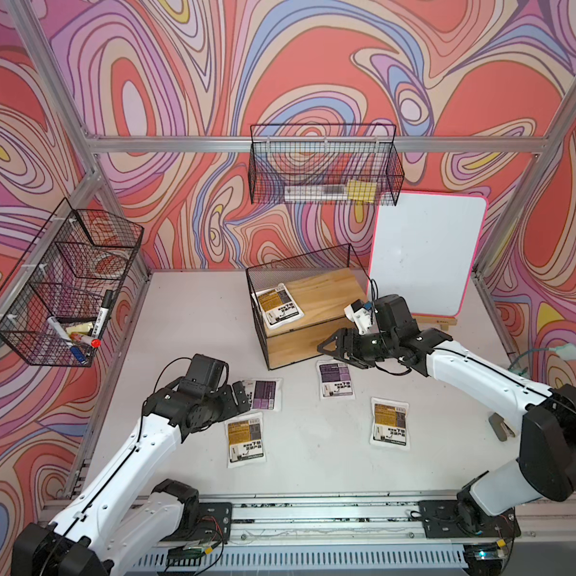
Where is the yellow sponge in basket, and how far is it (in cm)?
(369, 190), 92.6 cm
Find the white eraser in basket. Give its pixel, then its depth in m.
(326, 191), 0.841 m
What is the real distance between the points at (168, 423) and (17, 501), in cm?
45.2
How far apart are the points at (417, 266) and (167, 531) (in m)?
0.840
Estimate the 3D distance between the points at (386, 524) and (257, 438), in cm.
33.8
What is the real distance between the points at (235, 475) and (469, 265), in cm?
81.2
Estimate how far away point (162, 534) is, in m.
0.595
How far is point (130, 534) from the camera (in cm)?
52.0
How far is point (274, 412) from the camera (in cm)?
89.6
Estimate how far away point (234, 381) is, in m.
0.769
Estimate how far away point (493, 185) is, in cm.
102.7
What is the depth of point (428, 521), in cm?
74.2
